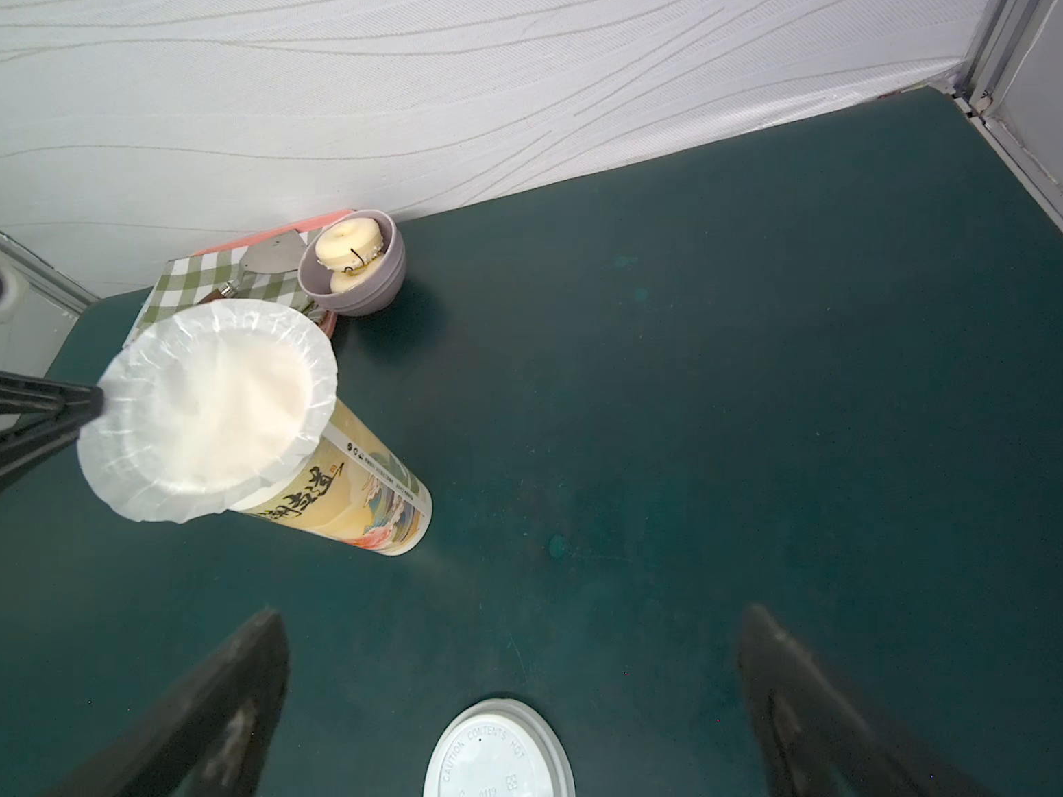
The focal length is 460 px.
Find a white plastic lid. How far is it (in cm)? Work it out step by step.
Pixel: (497, 750)
Endpoints: (436, 748), (562, 748)
Span in the image = 562 − 436 = 126 px
Real span ≈ 7.9 cm
Depth = focal length × real span / span in the image = 460 × 7.9 / 126 = 28.8 cm
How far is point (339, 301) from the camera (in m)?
0.48
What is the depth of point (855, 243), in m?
0.39
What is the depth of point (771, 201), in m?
0.44
